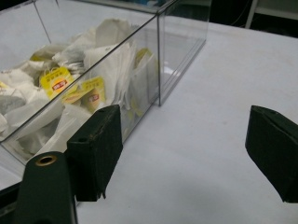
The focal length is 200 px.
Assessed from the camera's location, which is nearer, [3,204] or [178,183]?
[3,204]

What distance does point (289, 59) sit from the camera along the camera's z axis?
30.5cm

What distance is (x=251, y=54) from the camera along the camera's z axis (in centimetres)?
31.9

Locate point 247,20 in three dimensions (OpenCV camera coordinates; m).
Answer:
(0.790, -0.737, 1.553)

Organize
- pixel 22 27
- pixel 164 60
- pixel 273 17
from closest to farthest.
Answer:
pixel 164 60
pixel 22 27
pixel 273 17

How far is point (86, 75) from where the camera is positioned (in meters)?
0.131

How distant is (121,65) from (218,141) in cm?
12.3

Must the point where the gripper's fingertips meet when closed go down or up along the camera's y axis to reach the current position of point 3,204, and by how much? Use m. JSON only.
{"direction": "down", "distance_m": 0.019}

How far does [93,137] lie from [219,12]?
167.5cm

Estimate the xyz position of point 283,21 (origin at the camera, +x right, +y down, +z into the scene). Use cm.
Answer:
(124.5, -84.1, 175.6)

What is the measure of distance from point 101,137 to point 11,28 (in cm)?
21.1

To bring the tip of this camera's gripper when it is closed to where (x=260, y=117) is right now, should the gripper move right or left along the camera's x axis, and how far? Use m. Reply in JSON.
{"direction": "right", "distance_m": 0.031}

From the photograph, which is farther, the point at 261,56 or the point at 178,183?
the point at 261,56

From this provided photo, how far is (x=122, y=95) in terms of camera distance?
0.189m

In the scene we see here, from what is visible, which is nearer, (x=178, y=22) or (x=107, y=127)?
(x=107, y=127)

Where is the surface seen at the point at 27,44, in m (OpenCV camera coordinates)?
(-0.137, -0.077, 0.241)

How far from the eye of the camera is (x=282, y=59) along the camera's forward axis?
1.004ft

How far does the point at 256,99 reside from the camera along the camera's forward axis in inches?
9.64

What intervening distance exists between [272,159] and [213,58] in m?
0.266

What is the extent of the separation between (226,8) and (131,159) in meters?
1.566

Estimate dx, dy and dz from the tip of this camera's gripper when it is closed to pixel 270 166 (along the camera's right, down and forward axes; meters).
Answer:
(0.031, 0.014, -0.032)

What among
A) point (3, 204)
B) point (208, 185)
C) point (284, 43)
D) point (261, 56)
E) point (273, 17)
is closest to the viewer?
point (3, 204)

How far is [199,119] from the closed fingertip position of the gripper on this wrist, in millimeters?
122

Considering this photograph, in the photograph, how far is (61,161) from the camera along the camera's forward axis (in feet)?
0.223

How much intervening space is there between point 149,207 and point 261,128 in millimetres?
118

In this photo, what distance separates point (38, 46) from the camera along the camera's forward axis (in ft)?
0.835

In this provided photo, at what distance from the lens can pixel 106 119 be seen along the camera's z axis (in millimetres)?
86
